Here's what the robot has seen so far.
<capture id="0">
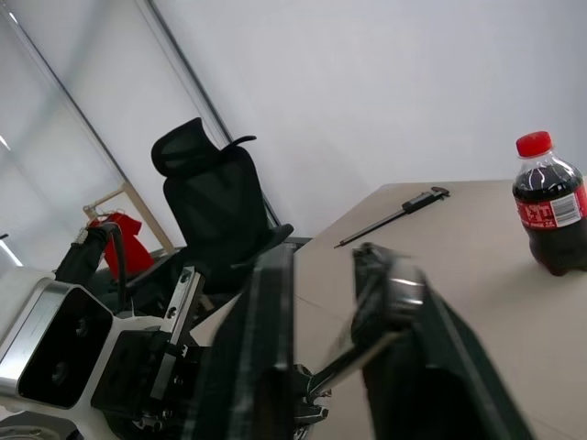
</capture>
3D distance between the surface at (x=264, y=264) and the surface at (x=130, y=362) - 122 millimeters
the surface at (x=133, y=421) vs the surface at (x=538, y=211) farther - the surface at (x=538, y=211)
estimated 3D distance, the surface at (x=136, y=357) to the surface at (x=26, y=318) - 51 millimeters
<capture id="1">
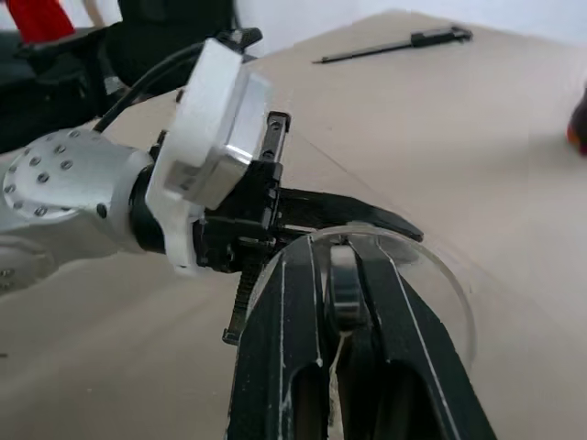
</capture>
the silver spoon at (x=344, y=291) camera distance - 66 millimeters
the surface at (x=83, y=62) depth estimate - 1020 millimeters
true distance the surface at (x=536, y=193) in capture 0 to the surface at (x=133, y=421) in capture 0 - 380 millimeters
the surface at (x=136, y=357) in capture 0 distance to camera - 168 millimeters
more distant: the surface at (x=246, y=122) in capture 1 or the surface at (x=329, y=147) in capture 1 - the surface at (x=329, y=147) in capture 1
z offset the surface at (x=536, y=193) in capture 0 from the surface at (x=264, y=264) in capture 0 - 264 millimeters
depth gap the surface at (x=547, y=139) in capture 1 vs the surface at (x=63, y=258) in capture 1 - 130 millimeters
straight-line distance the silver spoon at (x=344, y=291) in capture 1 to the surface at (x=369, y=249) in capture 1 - 18 millimeters
